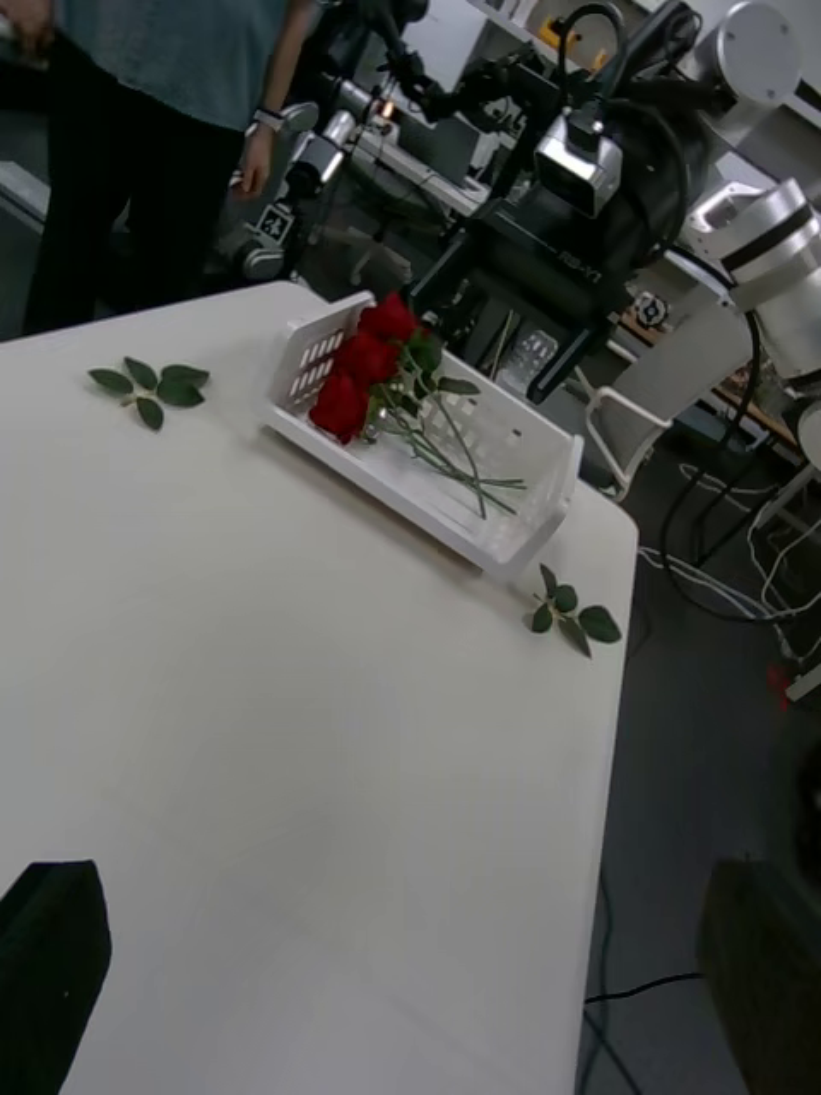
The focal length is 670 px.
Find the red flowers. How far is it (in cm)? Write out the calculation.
Location: (358, 361)
Endpoints: (337, 350), (388, 380)
Apparent size = √((388 − 337)² + (380 − 350)²) = 59 px
True size ≈ 7.2 cm
Depth = focal length × true size ÷ apparent size = 670 × 7.2 ÷ 59 = 81.8 cm
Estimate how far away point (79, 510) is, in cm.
55.2
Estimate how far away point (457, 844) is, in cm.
50.1
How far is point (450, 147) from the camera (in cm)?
275.4
